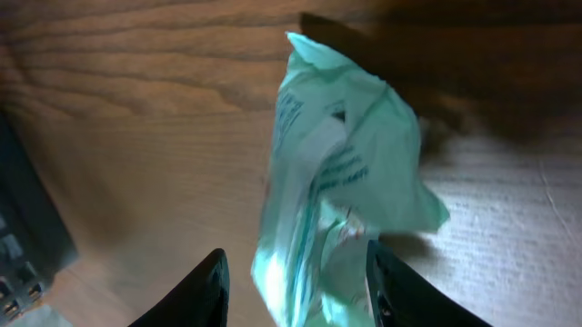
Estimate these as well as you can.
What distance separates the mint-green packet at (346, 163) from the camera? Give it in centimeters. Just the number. 8.0
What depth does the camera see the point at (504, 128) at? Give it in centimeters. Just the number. 8.8
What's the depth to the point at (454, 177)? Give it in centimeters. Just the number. 10.1
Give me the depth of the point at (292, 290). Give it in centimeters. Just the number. 8.4
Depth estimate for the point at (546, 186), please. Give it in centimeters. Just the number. 8.8
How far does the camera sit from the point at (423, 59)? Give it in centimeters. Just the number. 9.2
